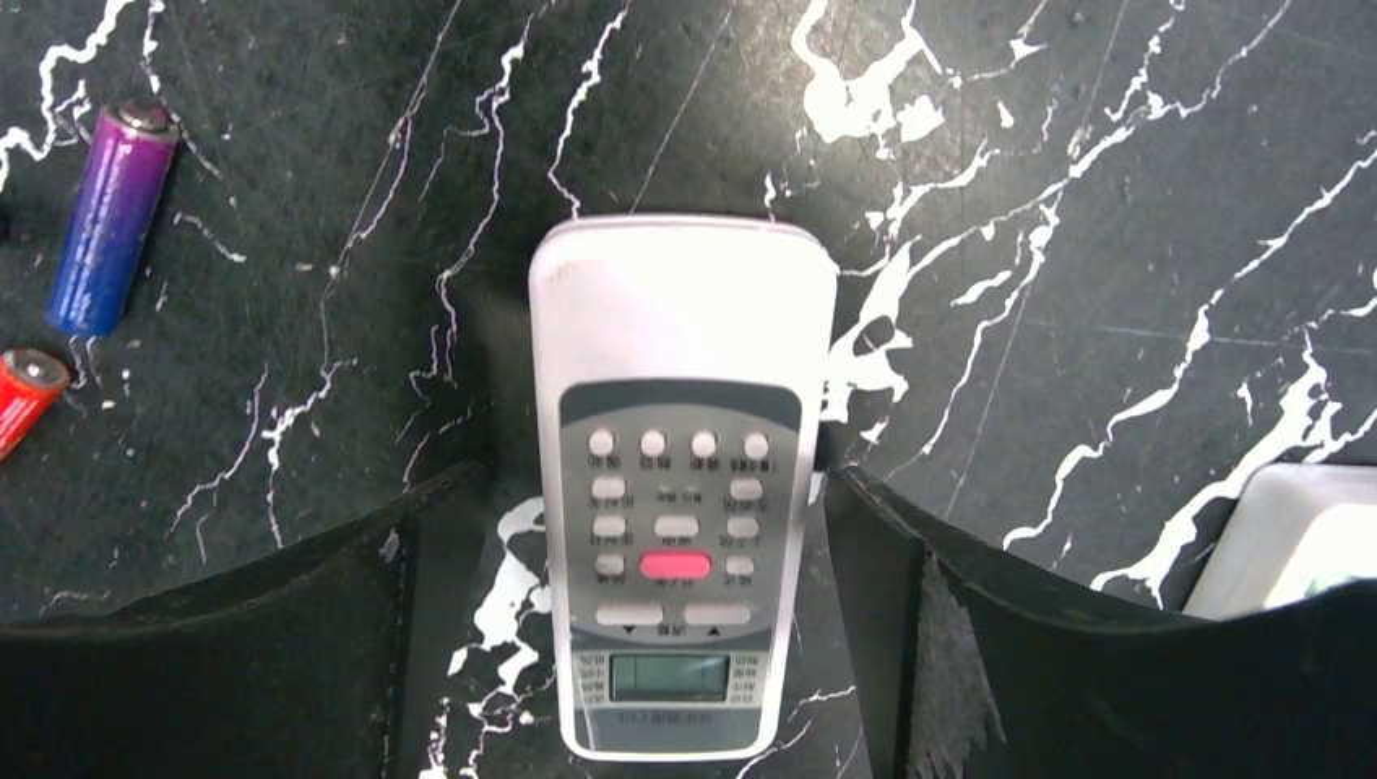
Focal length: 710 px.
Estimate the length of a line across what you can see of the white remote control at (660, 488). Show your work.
Physical size ≈ 5.2 cm
Edges: (544, 488), (807, 488)
Size in the image = 807 - 544 = 263 px
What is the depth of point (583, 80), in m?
0.120
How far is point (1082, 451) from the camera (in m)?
0.158
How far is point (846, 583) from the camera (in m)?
0.129
